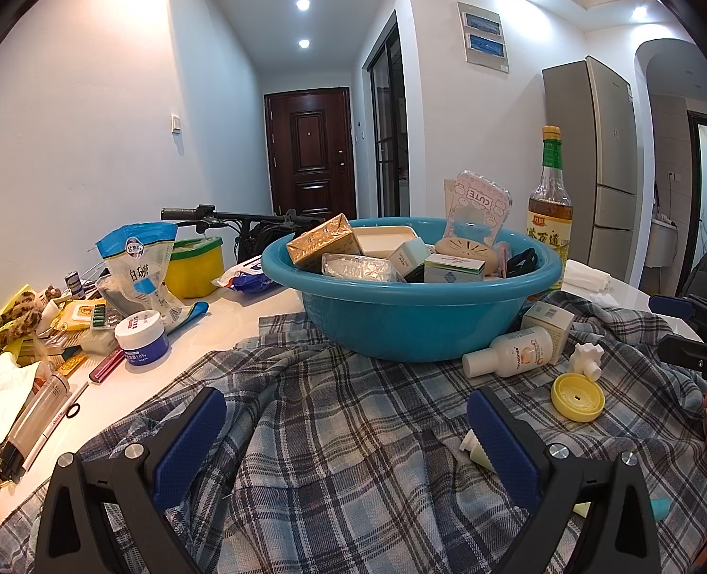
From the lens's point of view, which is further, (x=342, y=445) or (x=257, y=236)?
(x=257, y=236)

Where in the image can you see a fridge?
(603, 165)

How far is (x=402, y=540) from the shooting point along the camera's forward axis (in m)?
0.114

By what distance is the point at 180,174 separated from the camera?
1129mm

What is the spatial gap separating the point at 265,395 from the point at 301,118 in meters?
4.182

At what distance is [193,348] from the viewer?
0.312 meters

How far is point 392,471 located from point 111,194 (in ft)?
3.262

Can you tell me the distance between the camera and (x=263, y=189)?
11.154ft

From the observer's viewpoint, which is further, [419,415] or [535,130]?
[535,130]

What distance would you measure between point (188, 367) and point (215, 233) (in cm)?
151.7

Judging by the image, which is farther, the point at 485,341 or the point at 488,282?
the point at 485,341

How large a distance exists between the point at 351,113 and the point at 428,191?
2826mm

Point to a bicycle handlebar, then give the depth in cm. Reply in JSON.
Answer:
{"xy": [216, 215], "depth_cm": 69.8}

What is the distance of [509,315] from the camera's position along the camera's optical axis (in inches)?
8.92

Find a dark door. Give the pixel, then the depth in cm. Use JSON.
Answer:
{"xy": [309, 151], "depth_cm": 374.1}

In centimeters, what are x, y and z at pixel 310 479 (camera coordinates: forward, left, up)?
(15.7, 2.8, -12.5)

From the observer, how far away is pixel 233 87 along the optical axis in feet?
6.187

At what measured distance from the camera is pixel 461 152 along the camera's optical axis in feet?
4.820

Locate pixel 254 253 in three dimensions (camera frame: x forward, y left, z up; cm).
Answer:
(76.4, 27.2, 9.5)

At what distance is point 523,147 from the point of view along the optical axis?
1.474 meters
